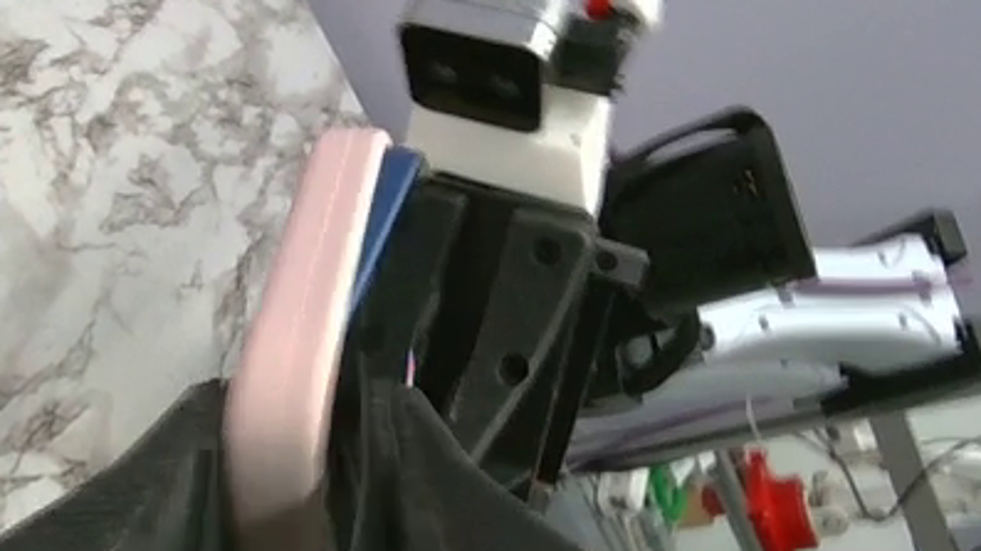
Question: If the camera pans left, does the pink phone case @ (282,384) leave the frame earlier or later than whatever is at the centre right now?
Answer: Later

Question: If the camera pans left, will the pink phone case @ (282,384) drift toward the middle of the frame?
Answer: Yes

